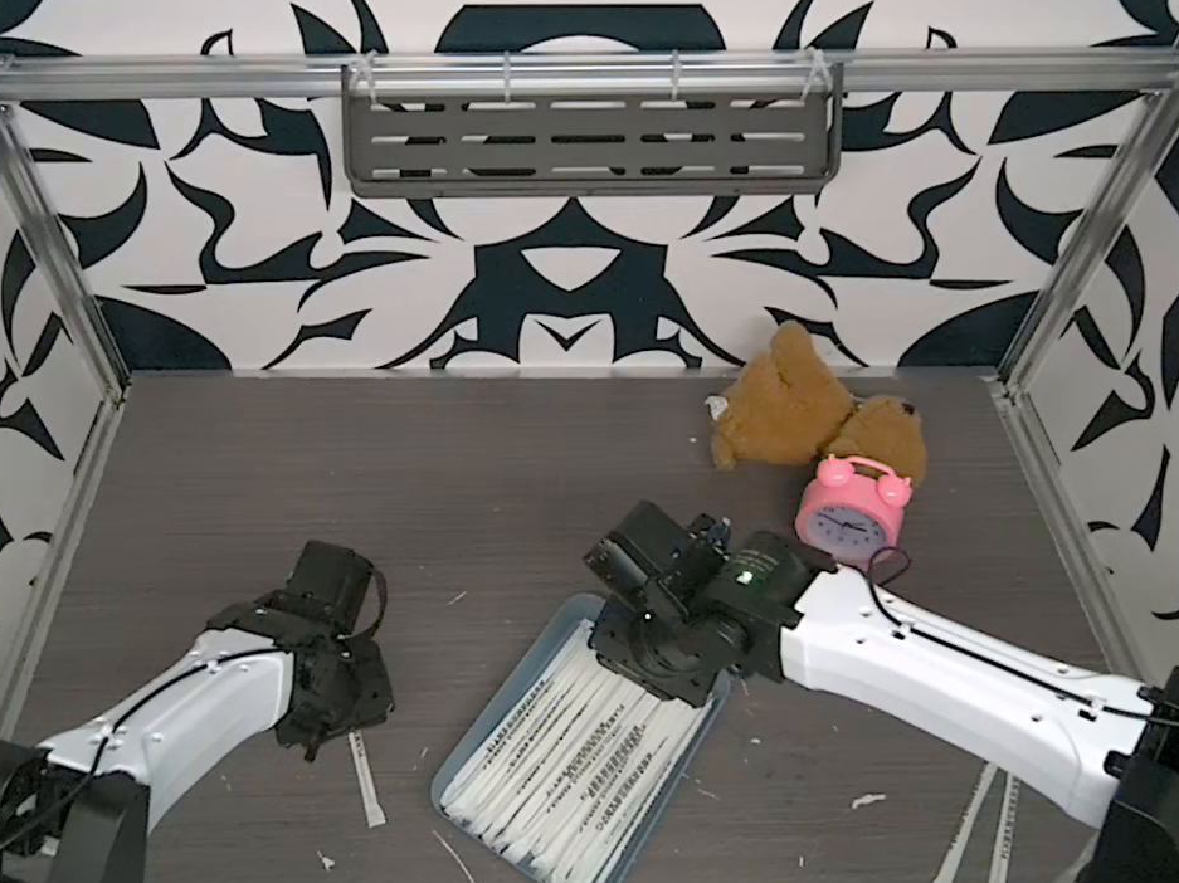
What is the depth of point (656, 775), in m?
0.893
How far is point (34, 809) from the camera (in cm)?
48.2
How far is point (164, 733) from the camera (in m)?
0.518
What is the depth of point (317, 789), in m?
0.892
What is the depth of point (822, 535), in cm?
104.9
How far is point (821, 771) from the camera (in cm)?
90.9
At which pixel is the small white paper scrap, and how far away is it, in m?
(464, 867), 0.850 m
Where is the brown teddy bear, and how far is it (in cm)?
(792, 405), 107.9 cm
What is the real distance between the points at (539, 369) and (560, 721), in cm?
51.6
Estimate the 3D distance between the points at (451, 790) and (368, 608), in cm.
21.9
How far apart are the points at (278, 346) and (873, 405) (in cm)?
74.1
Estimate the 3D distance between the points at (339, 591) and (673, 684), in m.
0.269
